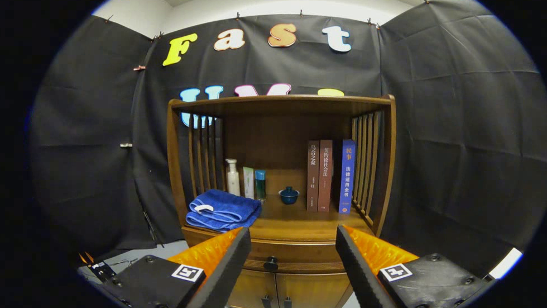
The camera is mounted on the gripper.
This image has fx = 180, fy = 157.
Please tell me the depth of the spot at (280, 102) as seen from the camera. around 41.5 cm
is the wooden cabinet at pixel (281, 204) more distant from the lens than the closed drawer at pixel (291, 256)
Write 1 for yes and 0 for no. 1
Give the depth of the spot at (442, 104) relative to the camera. around 55.7 cm
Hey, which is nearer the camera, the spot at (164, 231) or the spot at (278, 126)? the spot at (278, 126)
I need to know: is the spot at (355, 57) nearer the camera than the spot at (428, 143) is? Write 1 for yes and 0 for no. 0
